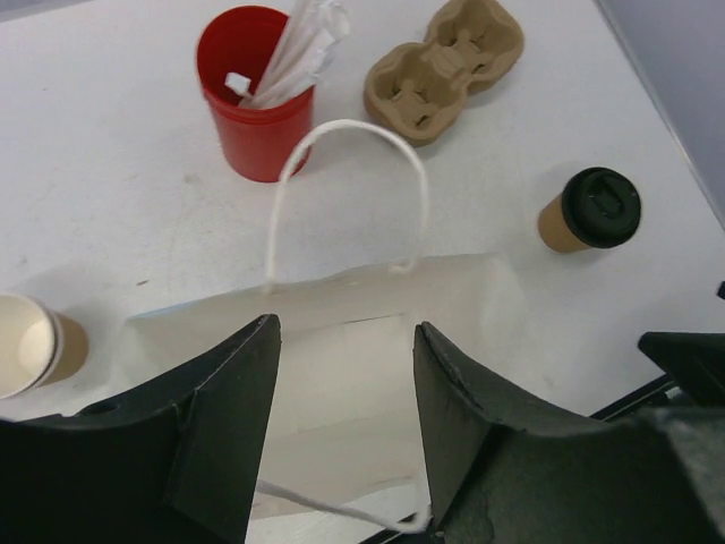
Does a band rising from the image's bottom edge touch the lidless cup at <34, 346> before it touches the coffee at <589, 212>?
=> yes
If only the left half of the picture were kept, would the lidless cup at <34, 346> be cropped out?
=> no
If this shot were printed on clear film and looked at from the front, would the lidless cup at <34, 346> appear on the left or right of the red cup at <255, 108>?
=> left
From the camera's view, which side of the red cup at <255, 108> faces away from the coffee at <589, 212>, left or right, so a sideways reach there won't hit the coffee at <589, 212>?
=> left
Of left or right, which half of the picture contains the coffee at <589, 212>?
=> right
